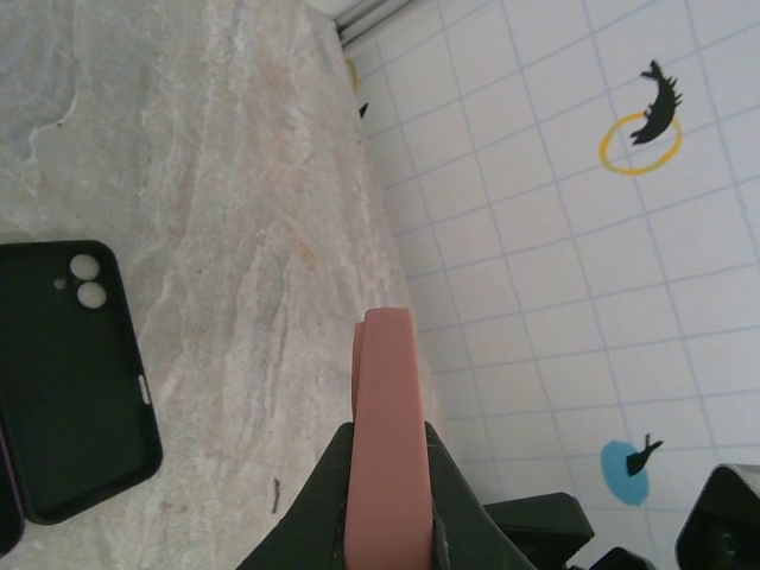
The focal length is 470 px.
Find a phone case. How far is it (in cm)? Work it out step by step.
Pixel: (77, 420)
Opposite edges: (81, 241), (81, 511)
Apparent span = 511 - 241 = 270 px
True span ≈ 15.5 cm
Depth = focal length × true span / apparent span = 470 × 15.5 / 270 = 27.0 cm
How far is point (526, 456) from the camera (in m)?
0.631
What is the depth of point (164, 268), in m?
0.329
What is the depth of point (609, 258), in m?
0.544
